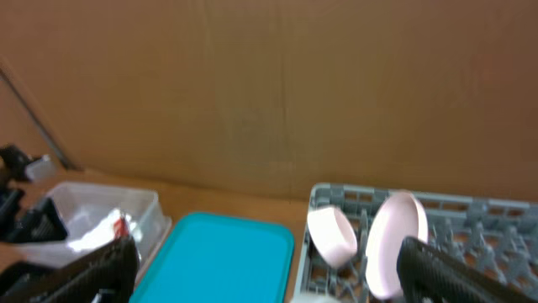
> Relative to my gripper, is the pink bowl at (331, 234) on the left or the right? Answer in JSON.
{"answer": "right"}
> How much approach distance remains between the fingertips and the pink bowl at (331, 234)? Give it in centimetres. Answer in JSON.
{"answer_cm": 32.0}
